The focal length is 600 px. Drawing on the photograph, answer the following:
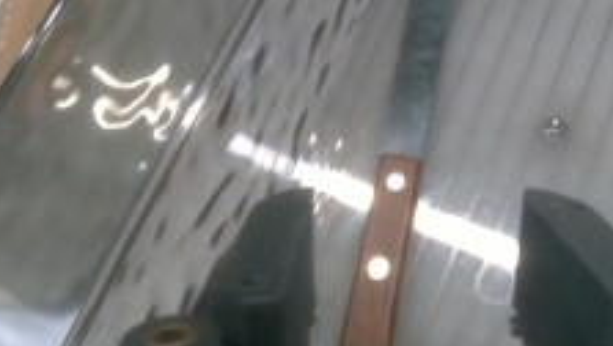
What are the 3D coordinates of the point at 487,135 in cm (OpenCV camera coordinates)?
(6.1, -1.2, 19.5)

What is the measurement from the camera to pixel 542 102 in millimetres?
195

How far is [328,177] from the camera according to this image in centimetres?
19.9

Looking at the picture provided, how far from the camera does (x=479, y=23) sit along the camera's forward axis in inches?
8.15

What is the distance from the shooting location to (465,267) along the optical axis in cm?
18.3

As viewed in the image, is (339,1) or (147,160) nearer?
(339,1)

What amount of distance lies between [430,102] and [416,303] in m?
0.067

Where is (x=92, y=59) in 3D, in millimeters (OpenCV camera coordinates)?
(-54, -29, 160)

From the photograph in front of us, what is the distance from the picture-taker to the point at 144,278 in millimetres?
132

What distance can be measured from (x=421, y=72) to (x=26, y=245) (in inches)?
5.16

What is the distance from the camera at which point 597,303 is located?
0.230 feet

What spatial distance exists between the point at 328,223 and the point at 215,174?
58 mm

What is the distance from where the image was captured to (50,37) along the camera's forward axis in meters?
0.144

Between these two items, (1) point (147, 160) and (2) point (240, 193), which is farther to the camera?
(1) point (147, 160)

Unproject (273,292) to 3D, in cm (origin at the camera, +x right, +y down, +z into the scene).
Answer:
(-0.4, 1.5, 7.5)

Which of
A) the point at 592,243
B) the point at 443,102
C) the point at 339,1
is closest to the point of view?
the point at 592,243

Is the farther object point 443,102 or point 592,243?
point 443,102

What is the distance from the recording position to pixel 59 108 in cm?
15.6

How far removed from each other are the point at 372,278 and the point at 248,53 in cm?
8.1

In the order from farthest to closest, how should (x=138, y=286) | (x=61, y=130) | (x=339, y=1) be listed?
(x=339, y=1)
(x=61, y=130)
(x=138, y=286)

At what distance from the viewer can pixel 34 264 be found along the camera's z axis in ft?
0.560

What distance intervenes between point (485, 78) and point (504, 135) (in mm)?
22

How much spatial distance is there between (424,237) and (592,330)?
0.117 metres
